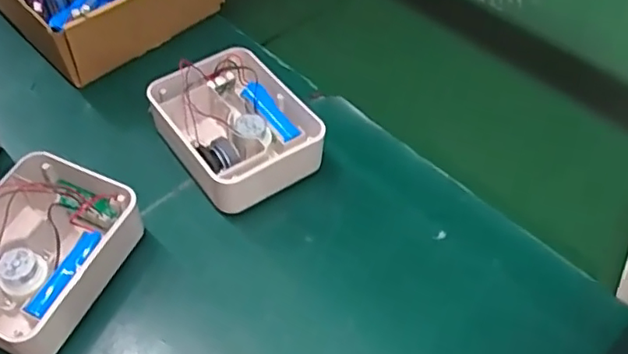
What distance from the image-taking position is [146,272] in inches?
16.21

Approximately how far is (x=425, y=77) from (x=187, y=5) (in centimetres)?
24.4

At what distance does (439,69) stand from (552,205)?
0.17 metres

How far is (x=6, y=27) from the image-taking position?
57.3 cm

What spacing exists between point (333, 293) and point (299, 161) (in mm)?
102

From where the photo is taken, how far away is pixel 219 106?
1.596 feet

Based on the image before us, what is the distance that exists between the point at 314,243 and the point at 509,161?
0.25 meters

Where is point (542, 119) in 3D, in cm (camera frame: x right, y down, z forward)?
(21.7, -5.4, 58.3)

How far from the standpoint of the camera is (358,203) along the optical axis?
460mm

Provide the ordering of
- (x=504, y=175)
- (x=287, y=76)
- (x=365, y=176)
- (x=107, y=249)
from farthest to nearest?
(x=504, y=175)
(x=287, y=76)
(x=365, y=176)
(x=107, y=249)

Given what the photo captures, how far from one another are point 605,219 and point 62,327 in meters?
0.47

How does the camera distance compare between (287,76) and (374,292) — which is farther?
(287,76)

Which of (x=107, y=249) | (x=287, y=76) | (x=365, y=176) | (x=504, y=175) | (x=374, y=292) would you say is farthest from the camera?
(x=504, y=175)

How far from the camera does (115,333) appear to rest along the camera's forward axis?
0.39 metres

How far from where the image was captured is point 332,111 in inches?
20.07

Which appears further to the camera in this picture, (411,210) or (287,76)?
(287,76)

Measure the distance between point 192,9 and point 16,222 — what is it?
26.6 cm

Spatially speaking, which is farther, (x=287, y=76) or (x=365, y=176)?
(x=287, y=76)

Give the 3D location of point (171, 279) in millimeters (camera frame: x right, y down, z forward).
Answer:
(-101, 73, 410)

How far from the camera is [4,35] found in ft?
1.87

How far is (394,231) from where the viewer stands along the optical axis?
1.486 ft

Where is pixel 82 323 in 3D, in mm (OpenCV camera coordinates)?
(-155, 98, 383)

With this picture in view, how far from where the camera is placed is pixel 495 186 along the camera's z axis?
1.922ft
